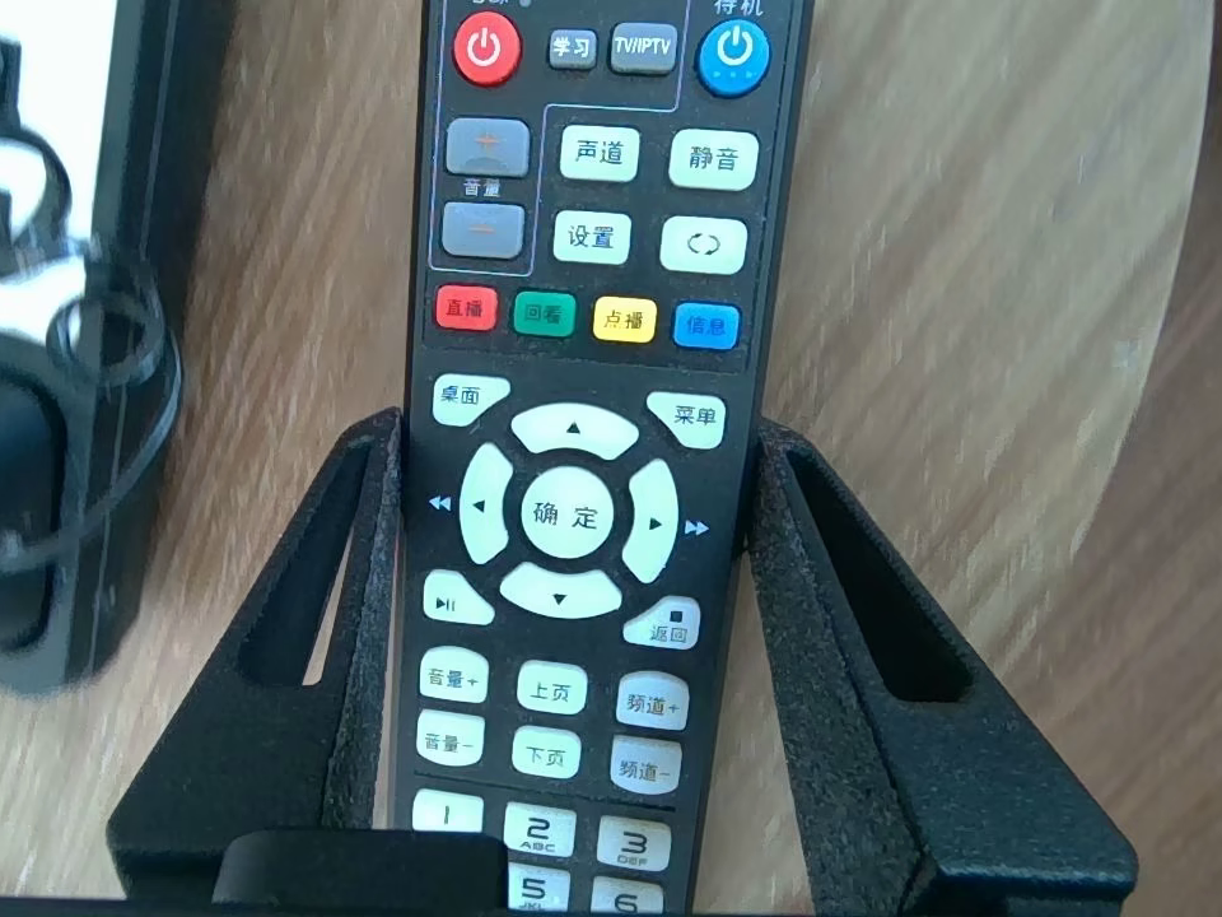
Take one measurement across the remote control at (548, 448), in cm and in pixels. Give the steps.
True size: about 4.8 cm
Edges: (406, 441), (749, 459)
Apparent size = sqrt((749 - 406)^2 + (459 - 441)^2) = 343 px
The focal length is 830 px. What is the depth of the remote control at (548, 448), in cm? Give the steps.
Distance = focal length * true size / apparent size = 830 * 4.8 / 343 = 11.6 cm
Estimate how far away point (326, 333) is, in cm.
16.5
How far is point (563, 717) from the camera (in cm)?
12.5
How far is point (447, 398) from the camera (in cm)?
11.8
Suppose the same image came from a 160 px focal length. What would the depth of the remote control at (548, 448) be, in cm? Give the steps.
Distance = focal length * true size / apparent size = 160 * 4.8 / 343 = 2.2 cm
